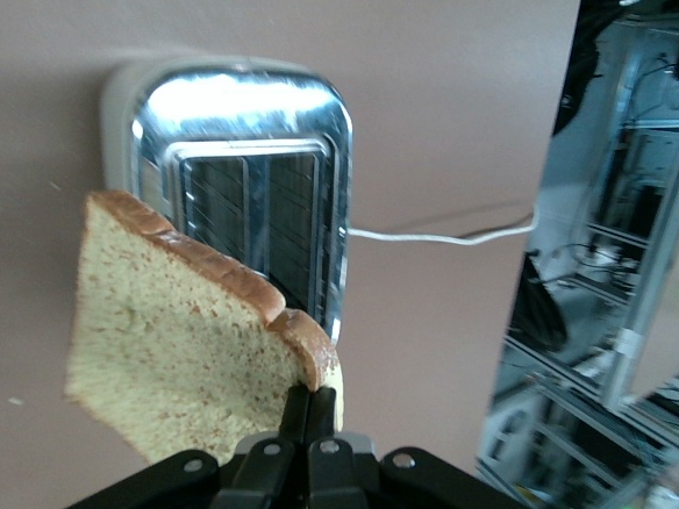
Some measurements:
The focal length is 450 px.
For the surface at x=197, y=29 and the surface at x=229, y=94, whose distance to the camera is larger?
the surface at x=197, y=29
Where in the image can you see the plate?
I can't tell, because I don't see any plate.
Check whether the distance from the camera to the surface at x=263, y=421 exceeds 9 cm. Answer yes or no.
yes
